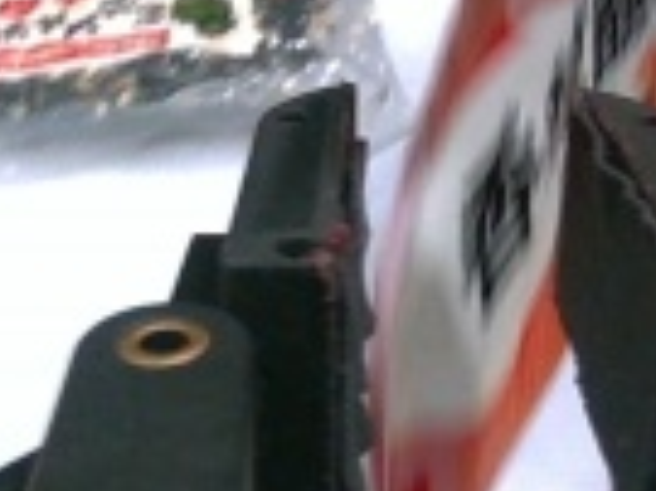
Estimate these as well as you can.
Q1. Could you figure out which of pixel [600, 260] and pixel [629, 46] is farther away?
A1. pixel [629, 46]

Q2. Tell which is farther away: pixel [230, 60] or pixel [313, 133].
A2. pixel [230, 60]

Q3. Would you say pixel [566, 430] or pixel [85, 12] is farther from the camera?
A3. pixel [85, 12]

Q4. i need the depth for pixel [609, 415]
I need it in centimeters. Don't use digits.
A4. nine centimetres

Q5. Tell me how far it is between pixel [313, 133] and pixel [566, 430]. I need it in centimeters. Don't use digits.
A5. twenty-five centimetres

